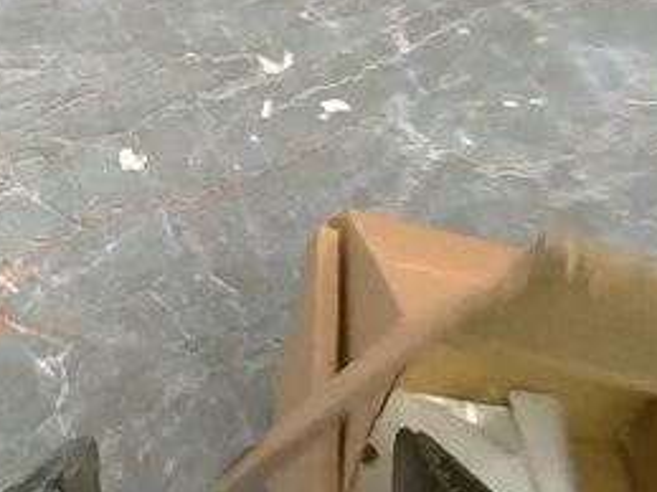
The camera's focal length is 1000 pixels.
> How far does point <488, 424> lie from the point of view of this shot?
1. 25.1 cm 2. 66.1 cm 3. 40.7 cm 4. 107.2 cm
1
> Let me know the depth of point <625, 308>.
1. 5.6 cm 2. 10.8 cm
2
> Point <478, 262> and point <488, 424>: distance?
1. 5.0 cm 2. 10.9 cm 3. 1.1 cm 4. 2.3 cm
1
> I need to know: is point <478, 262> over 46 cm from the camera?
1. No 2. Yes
1
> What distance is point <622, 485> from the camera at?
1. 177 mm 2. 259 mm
2
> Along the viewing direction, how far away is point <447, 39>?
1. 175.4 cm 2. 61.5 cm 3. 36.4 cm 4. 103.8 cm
3
